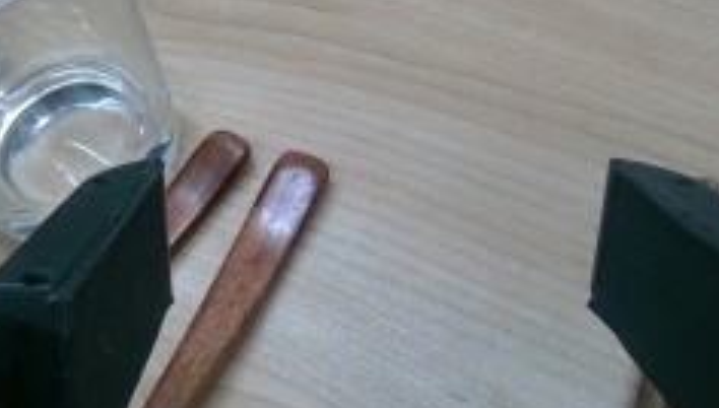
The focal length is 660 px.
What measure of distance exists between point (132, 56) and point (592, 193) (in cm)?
12.9

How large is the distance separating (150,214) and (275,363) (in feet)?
0.272

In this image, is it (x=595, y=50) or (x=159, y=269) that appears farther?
(x=595, y=50)

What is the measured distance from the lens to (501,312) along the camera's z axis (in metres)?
0.167

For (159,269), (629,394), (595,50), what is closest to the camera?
(159,269)

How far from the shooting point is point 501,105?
0.652 feet

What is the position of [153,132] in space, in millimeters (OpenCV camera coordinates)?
(-60, -21, 189)

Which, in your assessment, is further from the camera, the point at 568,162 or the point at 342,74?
the point at 342,74

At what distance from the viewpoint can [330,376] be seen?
16.1cm

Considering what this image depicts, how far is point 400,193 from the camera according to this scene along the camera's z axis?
0.185m

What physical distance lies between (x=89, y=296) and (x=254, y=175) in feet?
0.403

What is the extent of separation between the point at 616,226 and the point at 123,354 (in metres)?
0.069

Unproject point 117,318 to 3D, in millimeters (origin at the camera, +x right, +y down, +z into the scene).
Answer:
(-29, 14, 78)

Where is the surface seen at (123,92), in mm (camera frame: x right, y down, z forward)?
(-65, -31, 178)

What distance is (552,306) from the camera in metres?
0.167

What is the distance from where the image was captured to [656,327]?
0.290 ft

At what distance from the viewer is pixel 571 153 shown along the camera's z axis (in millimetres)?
188

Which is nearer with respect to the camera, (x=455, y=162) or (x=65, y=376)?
(x=65, y=376)

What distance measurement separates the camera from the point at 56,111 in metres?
0.166

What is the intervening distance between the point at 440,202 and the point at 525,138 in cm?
3.3

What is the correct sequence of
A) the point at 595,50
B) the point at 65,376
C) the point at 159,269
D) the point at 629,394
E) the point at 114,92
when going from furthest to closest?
the point at 595,50 → the point at 114,92 → the point at 629,394 → the point at 159,269 → the point at 65,376

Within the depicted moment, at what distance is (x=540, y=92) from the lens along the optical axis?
20.0 centimetres

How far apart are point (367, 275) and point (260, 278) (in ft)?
0.090
